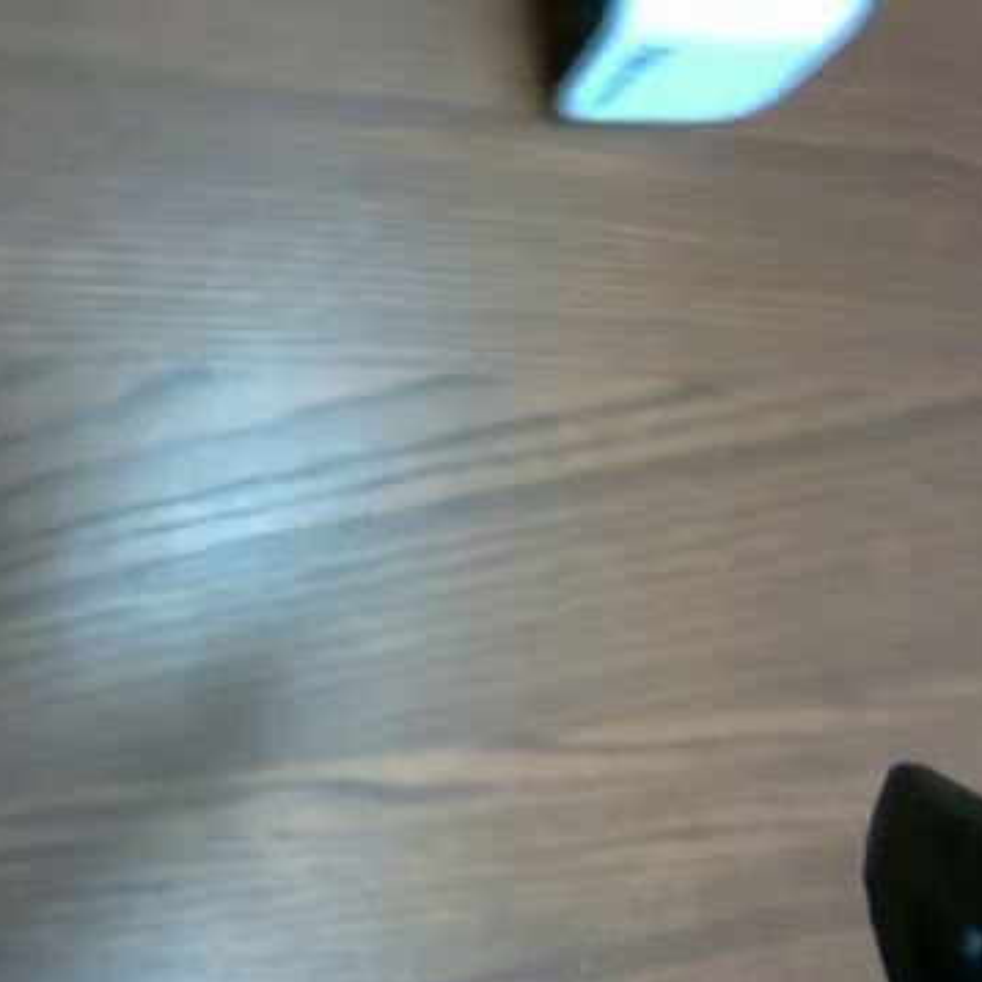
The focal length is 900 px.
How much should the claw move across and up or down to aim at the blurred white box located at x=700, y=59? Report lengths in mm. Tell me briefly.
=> About 99 mm right and 73 mm up.
